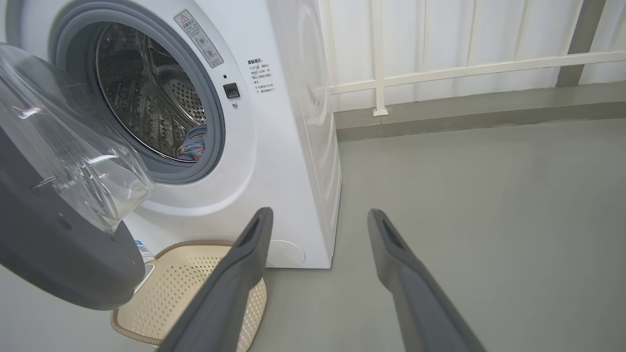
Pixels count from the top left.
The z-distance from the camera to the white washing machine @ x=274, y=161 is 41.5 centimeters.
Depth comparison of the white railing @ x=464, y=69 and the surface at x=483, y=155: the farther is the white railing @ x=464, y=69.
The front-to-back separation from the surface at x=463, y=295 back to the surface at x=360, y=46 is 55.3 centimeters.
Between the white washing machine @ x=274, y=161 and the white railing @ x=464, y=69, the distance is 101.3 centimeters.
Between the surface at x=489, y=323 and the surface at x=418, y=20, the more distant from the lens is the surface at x=418, y=20.
